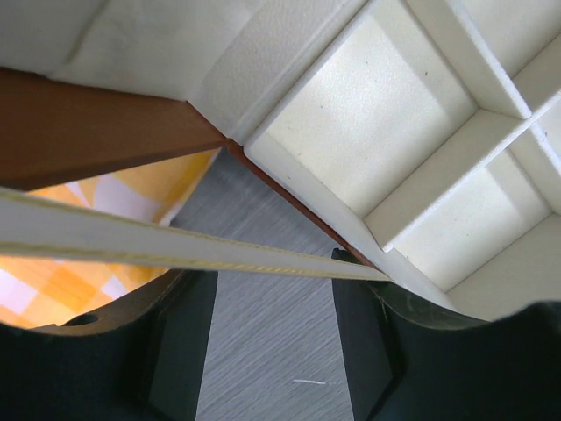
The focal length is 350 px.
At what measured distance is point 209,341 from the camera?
0.23 m

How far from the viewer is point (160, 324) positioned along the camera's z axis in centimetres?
8.0

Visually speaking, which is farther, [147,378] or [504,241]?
[504,241]

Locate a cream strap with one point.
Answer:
(176, 246)

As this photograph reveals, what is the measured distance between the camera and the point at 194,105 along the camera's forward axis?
0.15 meters

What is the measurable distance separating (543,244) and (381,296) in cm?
16.2

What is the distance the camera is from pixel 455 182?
0.525ft

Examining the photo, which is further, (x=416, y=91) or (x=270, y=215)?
(x=270, y=215)

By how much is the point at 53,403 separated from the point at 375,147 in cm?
16.5

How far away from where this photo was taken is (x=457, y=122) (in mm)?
173

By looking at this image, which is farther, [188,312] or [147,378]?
[188,312]

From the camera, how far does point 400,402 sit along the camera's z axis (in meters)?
0.07

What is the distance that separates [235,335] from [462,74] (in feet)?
0.65

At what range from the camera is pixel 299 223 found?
0.20 meters

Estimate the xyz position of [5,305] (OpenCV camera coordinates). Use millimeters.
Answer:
(-166, 56, 205)

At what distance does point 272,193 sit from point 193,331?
0.310 feet

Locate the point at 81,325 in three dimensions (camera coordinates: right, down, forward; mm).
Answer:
(-39, 22, 66)

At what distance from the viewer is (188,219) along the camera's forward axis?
192 millimetres
